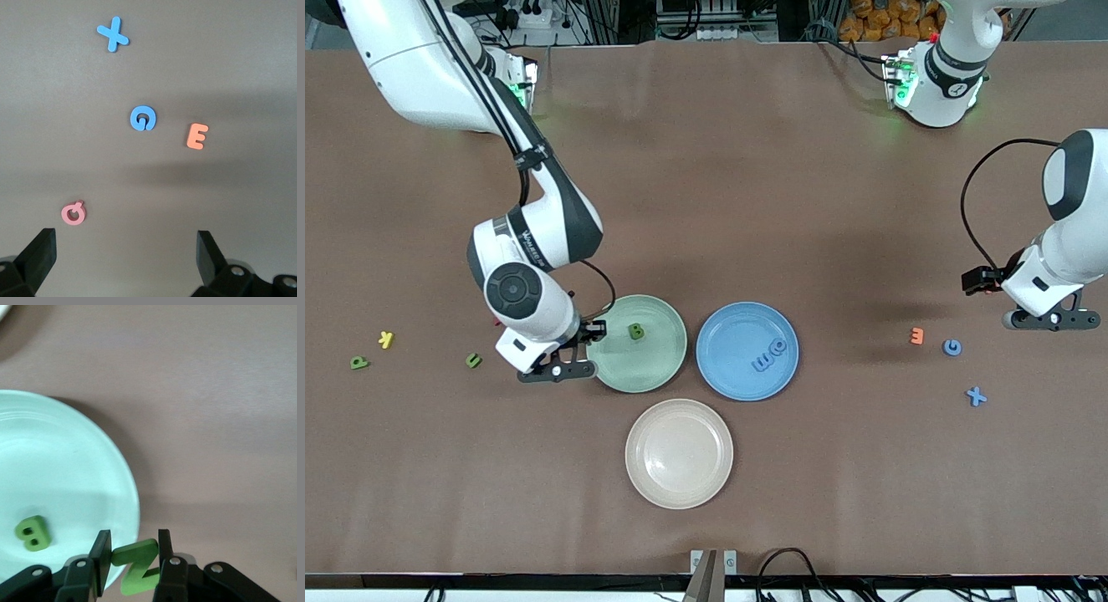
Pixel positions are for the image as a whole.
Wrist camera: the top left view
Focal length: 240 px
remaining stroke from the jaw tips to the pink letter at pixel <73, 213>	6.9 inches
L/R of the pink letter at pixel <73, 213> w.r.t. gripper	Left
